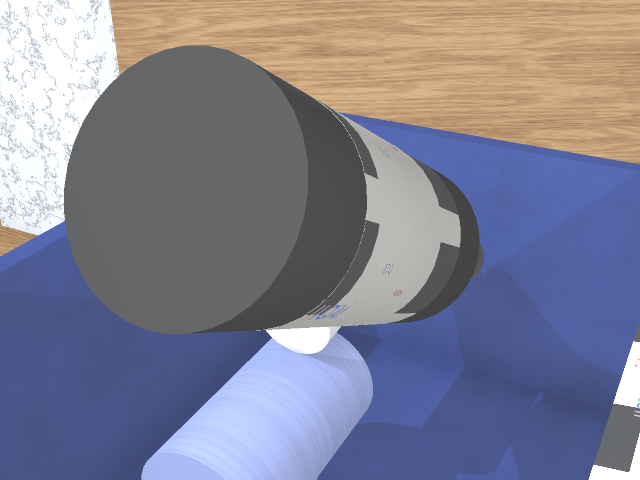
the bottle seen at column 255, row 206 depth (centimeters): 19
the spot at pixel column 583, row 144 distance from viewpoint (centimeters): 320
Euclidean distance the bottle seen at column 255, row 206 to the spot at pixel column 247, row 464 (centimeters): 18
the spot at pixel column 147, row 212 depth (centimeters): 20
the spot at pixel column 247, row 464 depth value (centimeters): 33
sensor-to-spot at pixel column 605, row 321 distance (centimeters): 48
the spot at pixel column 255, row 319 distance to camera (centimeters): 20
